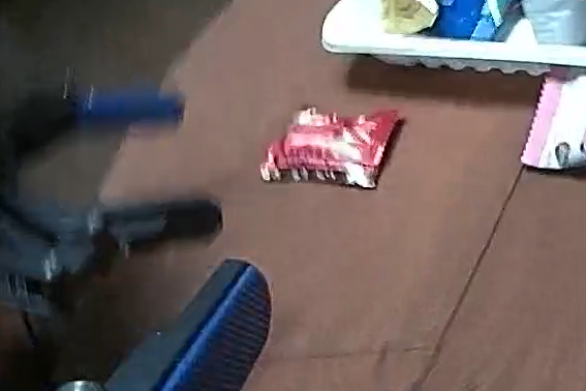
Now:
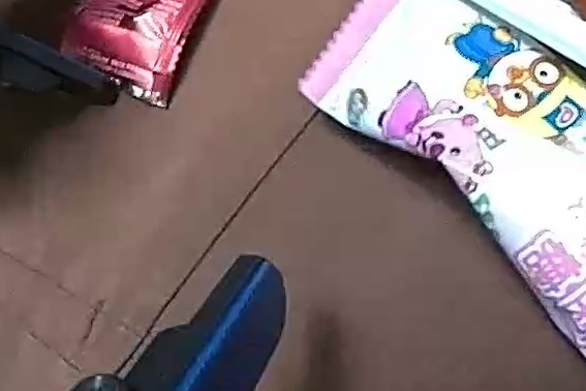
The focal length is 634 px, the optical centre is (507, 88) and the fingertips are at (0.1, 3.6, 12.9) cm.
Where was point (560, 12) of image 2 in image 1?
out of view
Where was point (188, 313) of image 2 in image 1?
[475, 311]
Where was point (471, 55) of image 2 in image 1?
out of view
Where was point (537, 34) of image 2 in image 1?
out of view
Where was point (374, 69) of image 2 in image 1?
[565, 129]
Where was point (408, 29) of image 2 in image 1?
[575, 101]
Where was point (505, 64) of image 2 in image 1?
out of view
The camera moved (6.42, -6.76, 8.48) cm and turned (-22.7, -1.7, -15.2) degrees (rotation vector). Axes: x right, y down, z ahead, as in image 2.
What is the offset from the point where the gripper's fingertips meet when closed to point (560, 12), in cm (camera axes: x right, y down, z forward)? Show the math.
In image 1: out of view, so can't triangulate
Depth by eye ≈ 11.9 cm
Right of the camera = (x - centre x) · depth / focal length = (560 - 507) · 11.9 / 634 = 1.0 cm
Down from the camera = (y - centre y) · depth / focal length = (12 - 88) · 11.9 / 634 = -1.4 cm
Offset = (right, down, depth) - fingertips = (1.0, -1.4, 11.9) - (0.1, 3.6, 12.9) = (0.9, -5.0, -1.0) cm
If I closed now, would that point be between the fingertips? no
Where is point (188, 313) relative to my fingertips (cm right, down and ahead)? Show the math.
In image 1: (475, 311)
Lens distortion: too large to triangulate
Depth by eye ≈ 13.5 cm
Right of the camera ≈ -7.9 cm
Down from the camera ≈ 5.5 cm
Offset = (right, down, depth) - fingertips = (-7.9, 5.5, 13.5) - (0.1, 3.6, 12.9) = (-8.0, 1.9, 0.6) cm
If I closed now, would that point be between the fingertips? no
